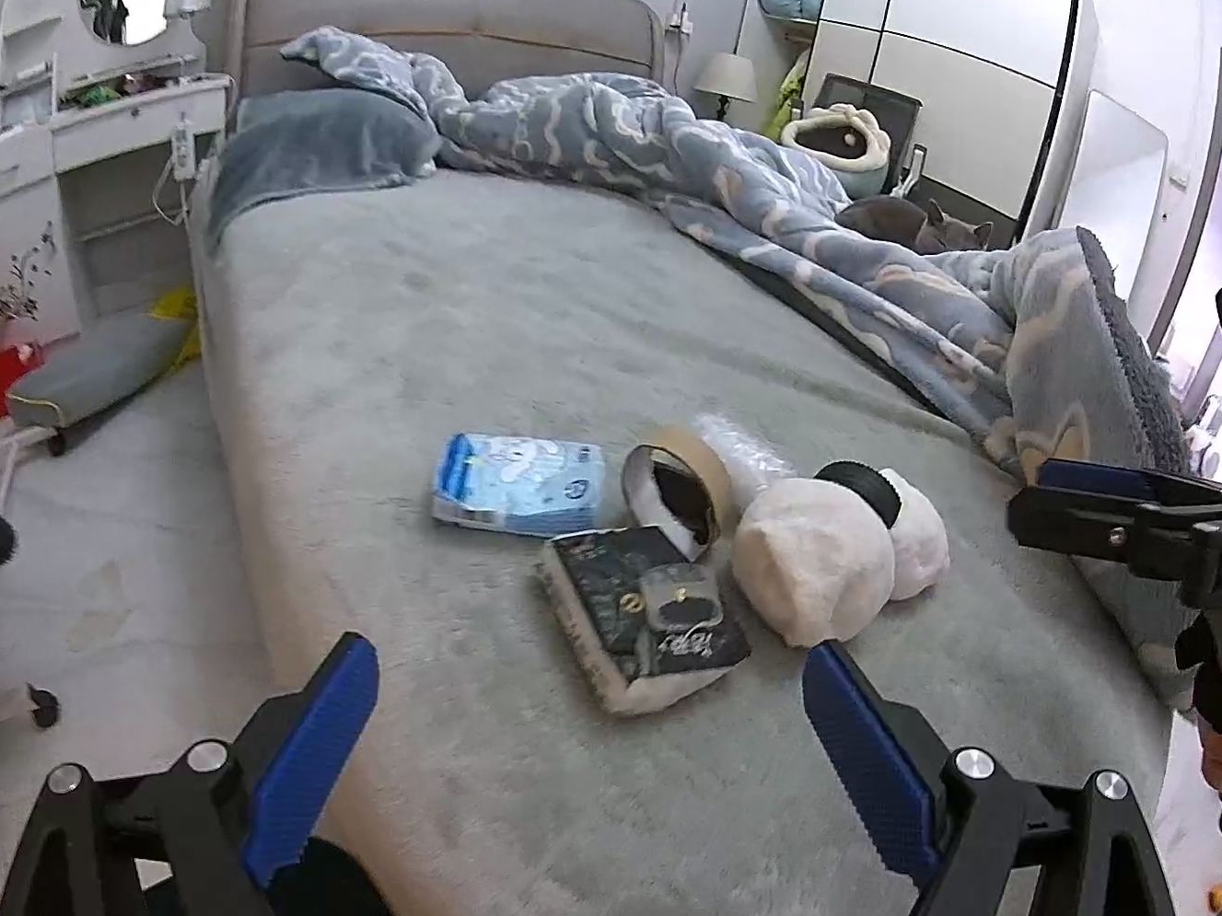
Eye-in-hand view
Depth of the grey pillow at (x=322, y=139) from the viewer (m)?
0.747 metres or so.
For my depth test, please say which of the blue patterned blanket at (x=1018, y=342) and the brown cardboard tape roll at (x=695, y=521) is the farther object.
The blue patterned blanket is more distant.
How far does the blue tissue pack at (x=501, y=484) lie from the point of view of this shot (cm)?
The blue tissue pack at (x=501, y=484) sits about 24.7 centimetres away.
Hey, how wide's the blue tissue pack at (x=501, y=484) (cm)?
7.3 centimetres or so.
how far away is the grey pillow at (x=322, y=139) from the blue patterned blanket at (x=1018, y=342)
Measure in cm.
It comes to 99.4 centimetres.
